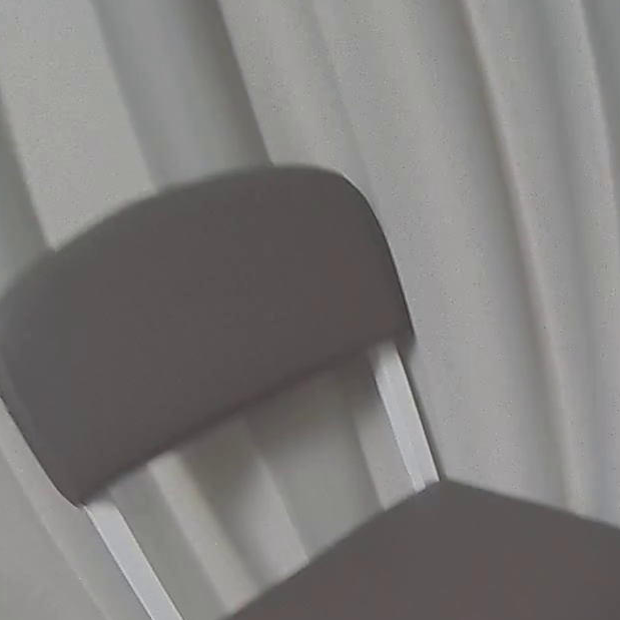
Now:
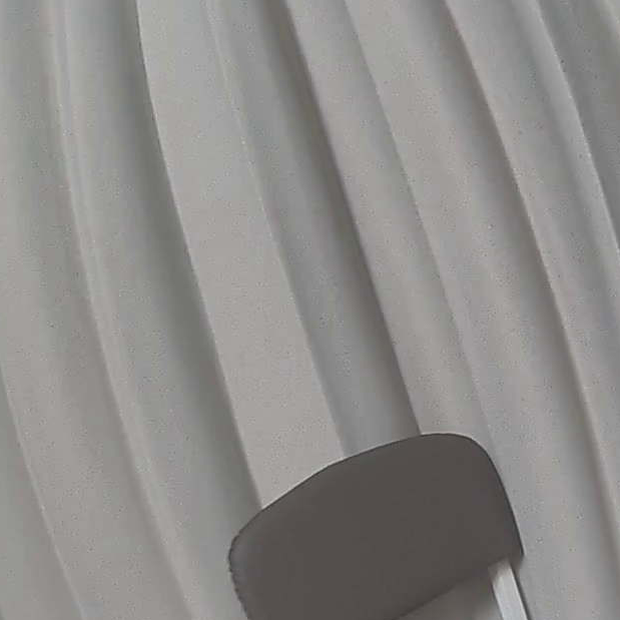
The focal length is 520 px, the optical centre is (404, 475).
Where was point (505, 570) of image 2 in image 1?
[390, 357]
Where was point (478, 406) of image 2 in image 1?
[352, 128]
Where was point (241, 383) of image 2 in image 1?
[29, 114]
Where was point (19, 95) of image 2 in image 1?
out of view
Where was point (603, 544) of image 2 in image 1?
[521, 320]
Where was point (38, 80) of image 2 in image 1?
out of view
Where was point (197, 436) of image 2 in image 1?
out of view
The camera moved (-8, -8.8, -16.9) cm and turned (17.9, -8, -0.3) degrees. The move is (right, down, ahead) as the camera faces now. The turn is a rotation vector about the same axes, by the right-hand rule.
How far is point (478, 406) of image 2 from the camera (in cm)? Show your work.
In image 1: (352, 128)
Lens distortion: too large to triangulate
Estimated depth: about 69.4 cm
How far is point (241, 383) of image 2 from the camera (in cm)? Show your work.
In image 1: (29, 114)
Lens distortion: too large to triangulate
Estimated depth: about 66.9 cm
